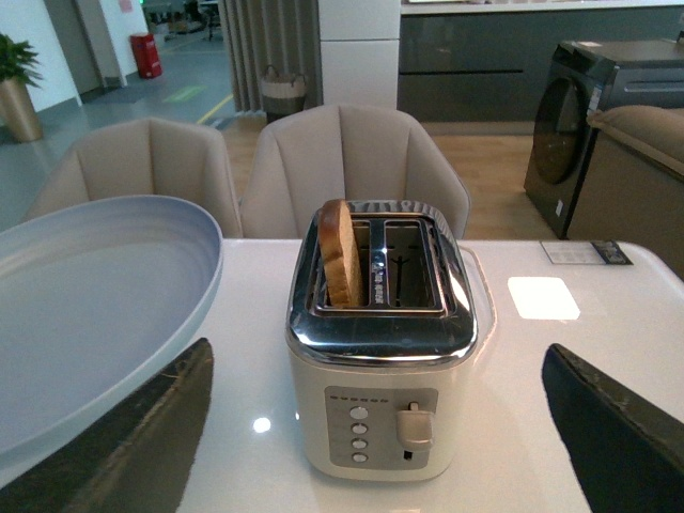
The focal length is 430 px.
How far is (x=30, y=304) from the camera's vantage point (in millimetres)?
276

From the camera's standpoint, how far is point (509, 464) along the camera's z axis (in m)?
0.42

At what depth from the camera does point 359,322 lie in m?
0.33

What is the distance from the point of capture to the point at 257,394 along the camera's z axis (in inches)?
19.94

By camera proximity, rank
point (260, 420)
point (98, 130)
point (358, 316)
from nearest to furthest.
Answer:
point (358, 316) → point (260, 420) → point (98, 130)

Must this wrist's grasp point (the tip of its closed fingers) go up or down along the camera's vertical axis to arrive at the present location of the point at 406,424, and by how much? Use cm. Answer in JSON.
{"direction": "down", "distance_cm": 9.7}

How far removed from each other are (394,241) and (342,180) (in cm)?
51.9

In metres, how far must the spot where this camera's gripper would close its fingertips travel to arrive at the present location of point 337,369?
0.21

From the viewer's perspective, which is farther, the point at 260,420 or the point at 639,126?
the point at 639,126

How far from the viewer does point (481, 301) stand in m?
0.63

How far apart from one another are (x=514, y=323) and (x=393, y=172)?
0.48 meters

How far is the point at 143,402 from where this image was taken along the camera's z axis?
2.98 inches

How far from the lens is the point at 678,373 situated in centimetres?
52.3

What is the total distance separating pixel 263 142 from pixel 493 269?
1.766 feet

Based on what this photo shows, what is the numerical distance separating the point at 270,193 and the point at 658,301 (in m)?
0.70

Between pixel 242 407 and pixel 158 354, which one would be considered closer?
pixel 158 354

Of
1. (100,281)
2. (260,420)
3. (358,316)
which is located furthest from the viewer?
(260,420)

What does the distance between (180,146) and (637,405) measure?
955 millimetres

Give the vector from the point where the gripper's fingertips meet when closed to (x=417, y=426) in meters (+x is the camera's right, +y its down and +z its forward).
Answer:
(0.047, 0.098, 0.208)

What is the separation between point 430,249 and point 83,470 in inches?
14.92

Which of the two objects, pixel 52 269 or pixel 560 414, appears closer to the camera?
pixel 560 414

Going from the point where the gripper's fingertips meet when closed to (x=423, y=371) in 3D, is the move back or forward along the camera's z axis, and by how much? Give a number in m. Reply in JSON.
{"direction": "forward", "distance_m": 0.203}

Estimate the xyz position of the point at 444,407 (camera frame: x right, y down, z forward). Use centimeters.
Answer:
(7.9, 11.3, 32.7)

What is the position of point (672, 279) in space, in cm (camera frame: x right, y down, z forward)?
(53.6, 3.0, 68.3)

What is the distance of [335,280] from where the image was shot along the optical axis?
14.31 inches

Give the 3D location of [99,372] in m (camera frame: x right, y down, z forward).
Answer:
(-0.129, 0.059, 0.225)

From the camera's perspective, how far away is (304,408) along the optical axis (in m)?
0.35
